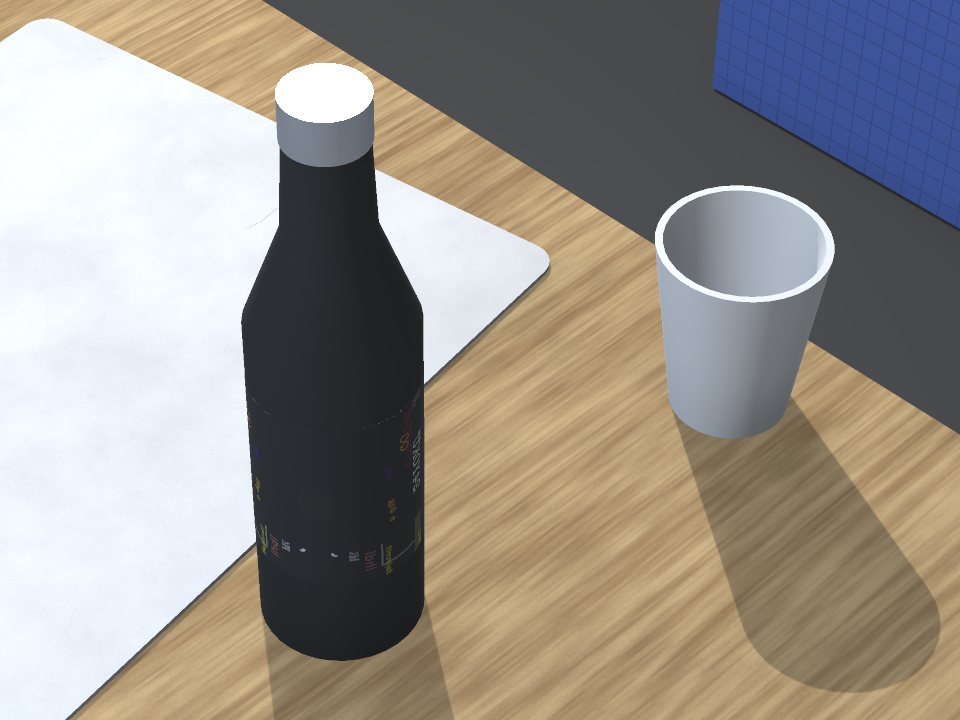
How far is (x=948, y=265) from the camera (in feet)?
7.456

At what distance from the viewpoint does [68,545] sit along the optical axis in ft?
3.138

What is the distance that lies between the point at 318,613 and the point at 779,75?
1.549 metres

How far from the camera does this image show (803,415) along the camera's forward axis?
39.95 inches

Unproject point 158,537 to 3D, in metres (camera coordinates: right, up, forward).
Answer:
(-0.120, -0.066, 0.960)

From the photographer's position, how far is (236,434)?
1000 mm

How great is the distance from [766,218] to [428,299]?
15.0 cm

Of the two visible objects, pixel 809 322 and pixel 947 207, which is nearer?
pixel 809 322

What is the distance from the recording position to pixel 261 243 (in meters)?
1.083

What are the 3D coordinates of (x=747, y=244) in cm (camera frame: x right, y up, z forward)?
(10.4, 4.5, 100.3)

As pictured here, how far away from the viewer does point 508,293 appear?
1062mm

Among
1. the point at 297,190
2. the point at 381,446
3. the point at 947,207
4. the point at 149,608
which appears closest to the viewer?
the point at 297,190

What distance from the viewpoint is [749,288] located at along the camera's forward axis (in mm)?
1014

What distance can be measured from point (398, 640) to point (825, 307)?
1.353 metres

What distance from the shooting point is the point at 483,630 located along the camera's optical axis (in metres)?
0.932

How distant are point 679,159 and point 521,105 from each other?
165 mm

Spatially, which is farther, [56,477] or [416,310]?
[56,477]
